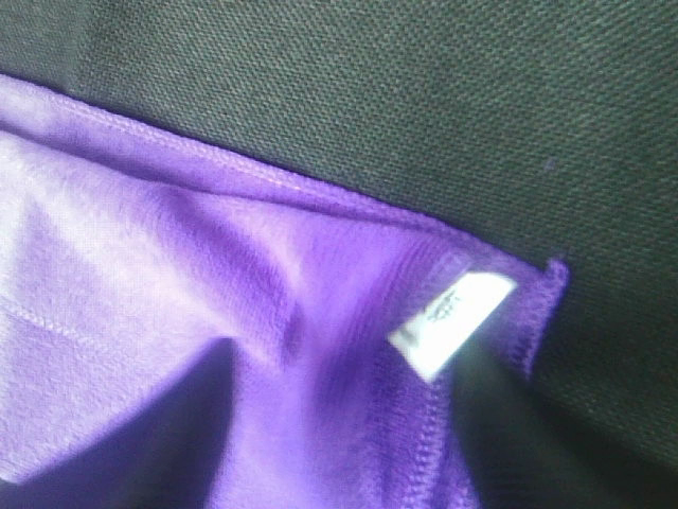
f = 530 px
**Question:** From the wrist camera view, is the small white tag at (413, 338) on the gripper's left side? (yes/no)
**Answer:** No.

